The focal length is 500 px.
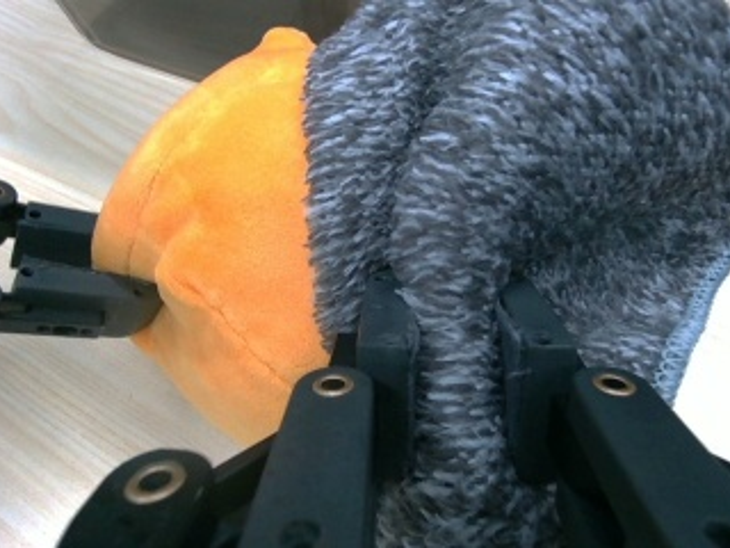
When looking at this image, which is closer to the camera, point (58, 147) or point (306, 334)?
point (306, 334)

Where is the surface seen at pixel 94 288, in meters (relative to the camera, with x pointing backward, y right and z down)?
(-0.139, -0.073, 0.004)

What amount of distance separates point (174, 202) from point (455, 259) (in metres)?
0.063

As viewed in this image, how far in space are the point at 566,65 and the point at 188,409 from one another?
182 millimetres

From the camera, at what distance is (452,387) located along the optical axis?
8.2 centimetres

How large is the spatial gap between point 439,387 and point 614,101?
0.057 metres

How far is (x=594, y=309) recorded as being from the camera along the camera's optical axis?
10.5cm

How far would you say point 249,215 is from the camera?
0.342 ft

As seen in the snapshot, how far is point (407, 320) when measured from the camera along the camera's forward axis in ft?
0.267

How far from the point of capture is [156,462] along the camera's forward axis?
0.060 meters

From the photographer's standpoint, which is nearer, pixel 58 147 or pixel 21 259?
pixel 21 259

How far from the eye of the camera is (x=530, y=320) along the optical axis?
0.262 feet

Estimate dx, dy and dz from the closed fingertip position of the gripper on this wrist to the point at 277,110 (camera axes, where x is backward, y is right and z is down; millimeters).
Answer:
(-11, -38, -48)

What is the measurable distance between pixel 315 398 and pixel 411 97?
0.057m

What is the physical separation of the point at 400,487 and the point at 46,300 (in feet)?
0.359

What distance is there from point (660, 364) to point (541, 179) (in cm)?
4.7

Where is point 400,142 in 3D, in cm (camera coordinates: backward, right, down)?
(-9.2, 0.7, -2.4)

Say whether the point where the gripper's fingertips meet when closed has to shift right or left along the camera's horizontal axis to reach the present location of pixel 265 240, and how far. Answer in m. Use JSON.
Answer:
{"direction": "left", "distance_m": 0.037}

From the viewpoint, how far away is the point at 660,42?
0.265 ft

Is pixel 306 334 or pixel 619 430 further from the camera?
pixel 306 334

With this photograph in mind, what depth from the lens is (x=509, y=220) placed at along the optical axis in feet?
0.277

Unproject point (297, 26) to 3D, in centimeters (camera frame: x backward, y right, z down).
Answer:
(-22.9, -3.0, -11.3)

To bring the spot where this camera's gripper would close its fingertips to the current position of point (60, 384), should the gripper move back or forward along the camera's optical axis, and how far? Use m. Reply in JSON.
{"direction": "forward", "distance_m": 0.098}

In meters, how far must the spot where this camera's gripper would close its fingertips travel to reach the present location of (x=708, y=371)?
0.160

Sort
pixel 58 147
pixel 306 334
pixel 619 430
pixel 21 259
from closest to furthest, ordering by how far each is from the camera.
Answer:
pixel 619 430 → pixel 306 334 → pixel 21 259 → pixel 58 147

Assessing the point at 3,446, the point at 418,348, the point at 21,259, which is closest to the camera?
the point at 418,348

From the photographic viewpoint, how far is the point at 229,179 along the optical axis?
10.5cm
